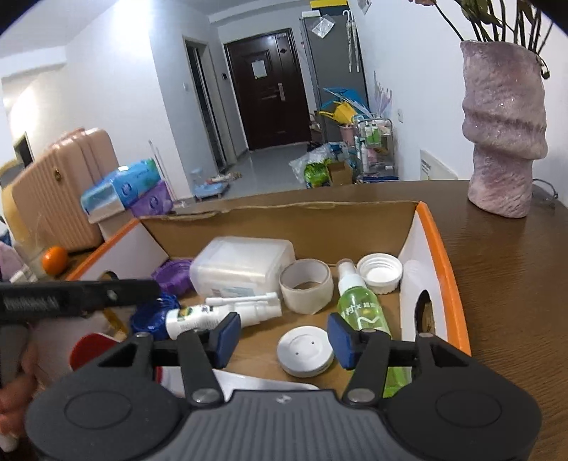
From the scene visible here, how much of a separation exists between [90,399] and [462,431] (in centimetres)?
8.4

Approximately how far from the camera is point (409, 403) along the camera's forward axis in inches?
1.96

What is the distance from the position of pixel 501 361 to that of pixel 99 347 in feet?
1.107

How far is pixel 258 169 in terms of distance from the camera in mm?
3513

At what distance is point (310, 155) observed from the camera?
2.452 m

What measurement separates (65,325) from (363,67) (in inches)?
115.39

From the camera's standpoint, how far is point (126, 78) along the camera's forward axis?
1921mm

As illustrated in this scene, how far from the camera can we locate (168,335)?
0.211 meters

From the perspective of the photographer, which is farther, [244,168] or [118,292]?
[244,168]

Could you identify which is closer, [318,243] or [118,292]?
[118,292]

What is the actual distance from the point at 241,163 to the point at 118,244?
3966mm

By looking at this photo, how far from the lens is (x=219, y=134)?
3.558 meters

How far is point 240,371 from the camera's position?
7.22 inches

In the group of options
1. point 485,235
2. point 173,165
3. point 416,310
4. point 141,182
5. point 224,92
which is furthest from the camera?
point 224,92

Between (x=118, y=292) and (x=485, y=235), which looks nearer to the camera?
(x=118, y=292)

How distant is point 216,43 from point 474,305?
4.828 meters

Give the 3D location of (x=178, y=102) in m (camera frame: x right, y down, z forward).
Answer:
(-1.183, -1.697, 2.390)

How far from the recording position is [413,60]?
90.3 centimetres

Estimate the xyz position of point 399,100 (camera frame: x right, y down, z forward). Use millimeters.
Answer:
(700, -956, 1304)

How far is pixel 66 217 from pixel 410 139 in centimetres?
155.9

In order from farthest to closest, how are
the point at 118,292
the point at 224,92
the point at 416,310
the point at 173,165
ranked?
1. the point at 224,92
2. the point at 173,165
3. the point at 416,310
4. the point at 118,292

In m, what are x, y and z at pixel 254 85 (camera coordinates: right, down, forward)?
(-0.535, -2.900, 3.810)

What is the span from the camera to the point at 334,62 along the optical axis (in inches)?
83.87
